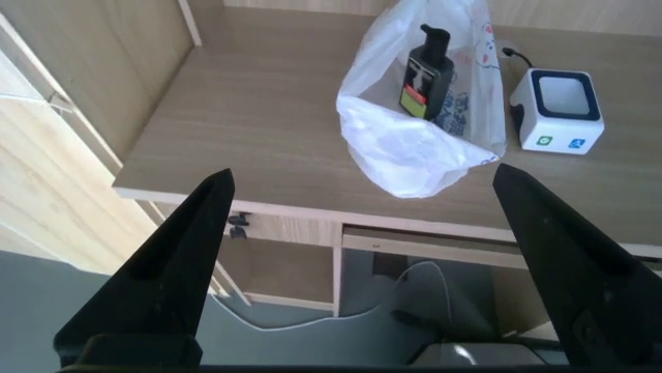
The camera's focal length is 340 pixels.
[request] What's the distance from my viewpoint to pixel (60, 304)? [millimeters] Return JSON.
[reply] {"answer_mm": 1082}
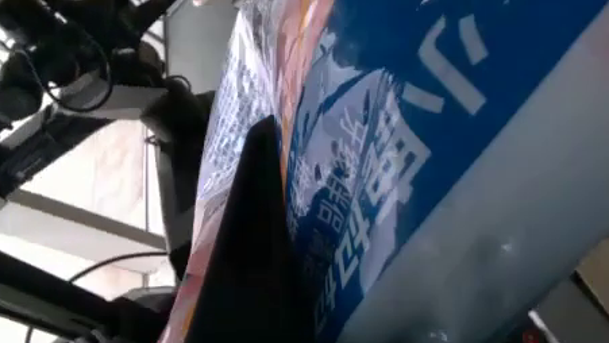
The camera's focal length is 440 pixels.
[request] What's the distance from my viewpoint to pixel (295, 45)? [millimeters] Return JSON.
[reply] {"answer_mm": 86}
